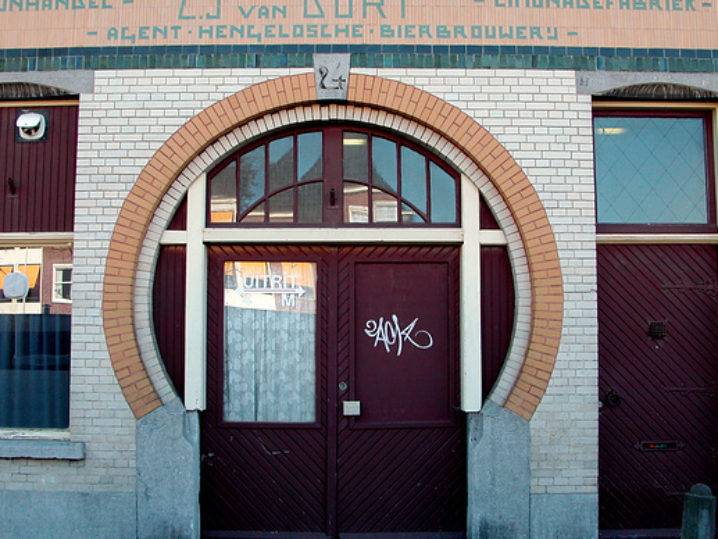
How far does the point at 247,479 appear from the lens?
5.45 meters

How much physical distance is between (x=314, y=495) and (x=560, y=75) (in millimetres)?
4439

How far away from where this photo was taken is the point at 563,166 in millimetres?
5400

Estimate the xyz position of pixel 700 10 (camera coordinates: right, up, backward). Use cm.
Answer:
(318, 241, -556)

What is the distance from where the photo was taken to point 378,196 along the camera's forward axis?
5.55 m

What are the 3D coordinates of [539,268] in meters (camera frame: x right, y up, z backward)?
(1.60, 0.01, -5.32)

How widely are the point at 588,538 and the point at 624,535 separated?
0.53 m

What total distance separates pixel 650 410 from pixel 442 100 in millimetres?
3434

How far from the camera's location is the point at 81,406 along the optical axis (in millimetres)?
5176

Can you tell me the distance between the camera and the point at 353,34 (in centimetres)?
539

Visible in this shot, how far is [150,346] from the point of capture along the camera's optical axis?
529 cm

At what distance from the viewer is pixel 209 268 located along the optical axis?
5489 millimetres

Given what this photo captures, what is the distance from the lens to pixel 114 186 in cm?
526

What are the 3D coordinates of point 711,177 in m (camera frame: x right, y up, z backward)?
(3.35, 0.88, -5.74)

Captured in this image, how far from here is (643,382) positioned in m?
5.61

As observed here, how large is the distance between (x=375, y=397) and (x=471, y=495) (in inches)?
45.6

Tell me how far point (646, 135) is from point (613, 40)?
3.15ft

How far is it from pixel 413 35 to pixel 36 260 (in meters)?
4.11
